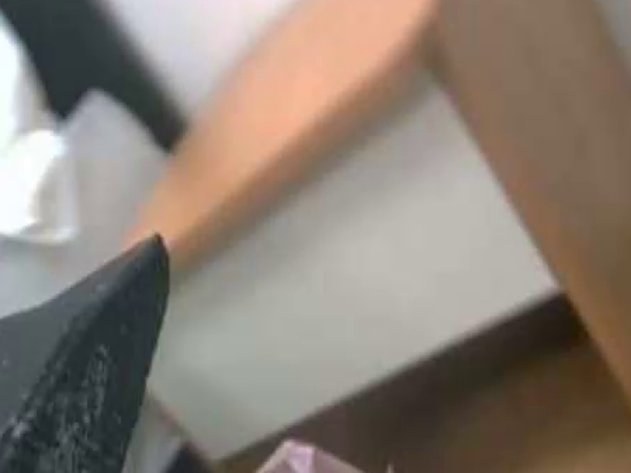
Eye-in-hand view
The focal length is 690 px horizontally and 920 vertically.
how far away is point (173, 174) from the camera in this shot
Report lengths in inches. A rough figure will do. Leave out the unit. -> 27
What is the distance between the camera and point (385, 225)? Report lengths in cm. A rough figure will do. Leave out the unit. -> 45
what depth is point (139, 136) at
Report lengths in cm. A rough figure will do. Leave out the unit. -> 85
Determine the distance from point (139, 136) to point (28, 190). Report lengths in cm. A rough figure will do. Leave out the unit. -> 18
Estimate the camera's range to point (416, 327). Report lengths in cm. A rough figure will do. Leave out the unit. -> 49
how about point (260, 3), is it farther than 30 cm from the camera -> yes
